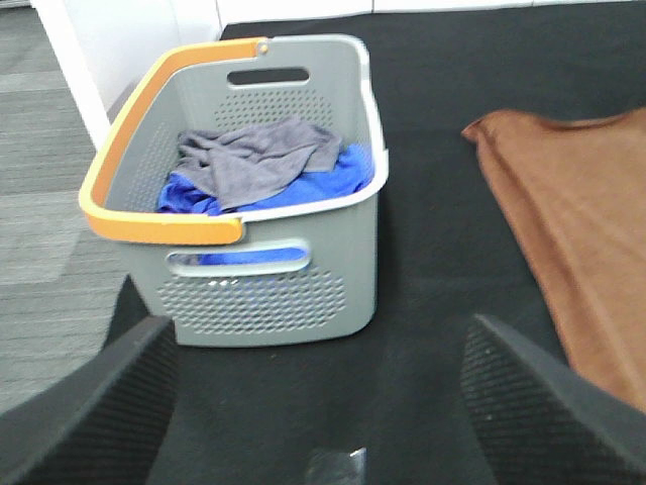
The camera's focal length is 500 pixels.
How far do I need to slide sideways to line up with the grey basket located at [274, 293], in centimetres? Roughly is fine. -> Left: 4 cm.
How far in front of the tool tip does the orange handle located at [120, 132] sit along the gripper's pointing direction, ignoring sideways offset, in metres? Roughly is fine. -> About 0.40 m.
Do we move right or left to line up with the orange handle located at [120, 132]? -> Left.
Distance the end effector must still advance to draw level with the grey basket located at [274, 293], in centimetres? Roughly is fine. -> About 30 cm.
